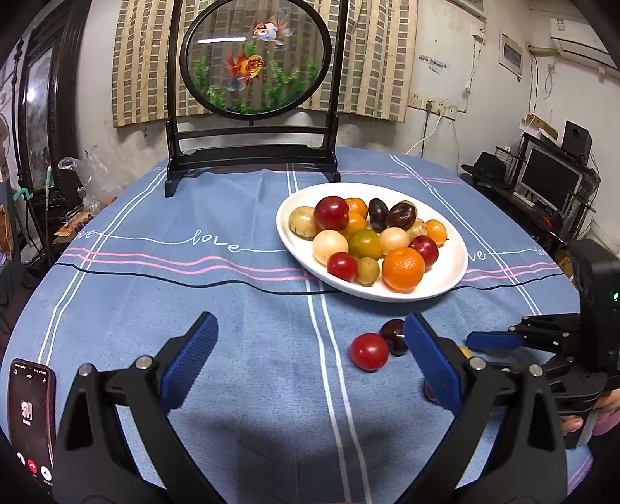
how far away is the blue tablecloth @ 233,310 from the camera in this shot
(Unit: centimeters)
20.5 cm
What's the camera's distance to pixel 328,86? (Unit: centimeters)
85.4 cm
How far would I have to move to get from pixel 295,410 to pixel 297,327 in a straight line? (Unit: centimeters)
7.5 cm
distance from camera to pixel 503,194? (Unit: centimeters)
86.7 cm
